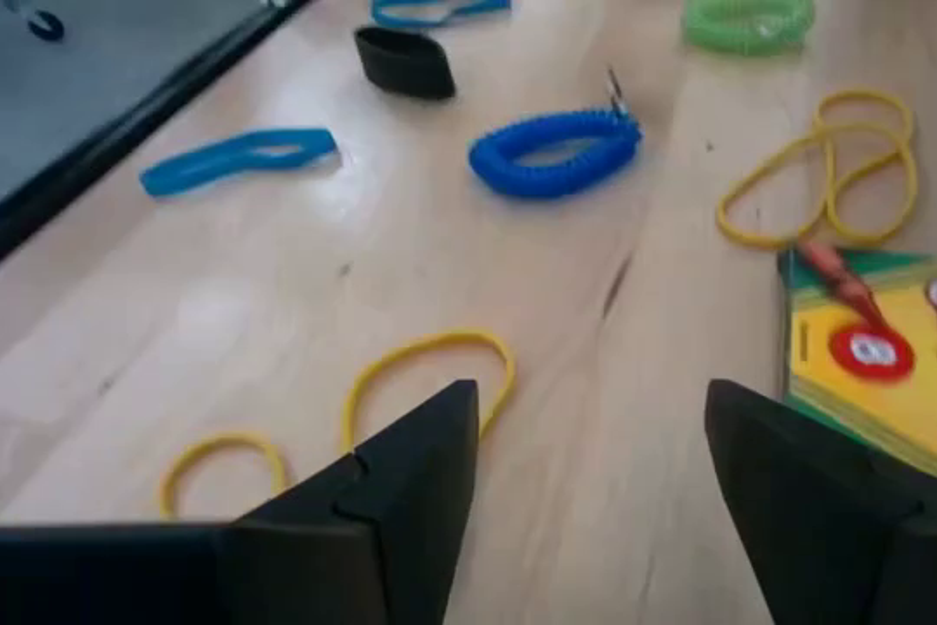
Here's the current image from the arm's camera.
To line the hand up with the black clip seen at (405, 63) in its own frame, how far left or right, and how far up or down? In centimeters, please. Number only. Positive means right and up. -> [-7.2, 7.0]
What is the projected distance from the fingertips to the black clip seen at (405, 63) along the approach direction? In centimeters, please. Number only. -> 16.9
